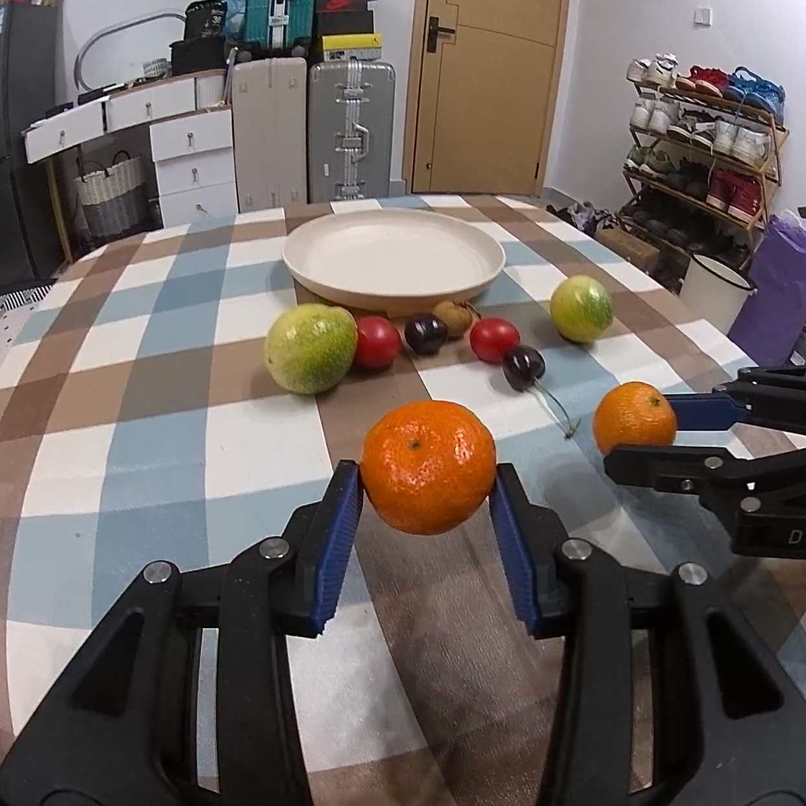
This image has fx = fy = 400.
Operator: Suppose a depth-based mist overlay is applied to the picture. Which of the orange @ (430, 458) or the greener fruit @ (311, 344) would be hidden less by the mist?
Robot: the orange
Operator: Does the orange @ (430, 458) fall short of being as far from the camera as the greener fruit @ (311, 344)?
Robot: yes
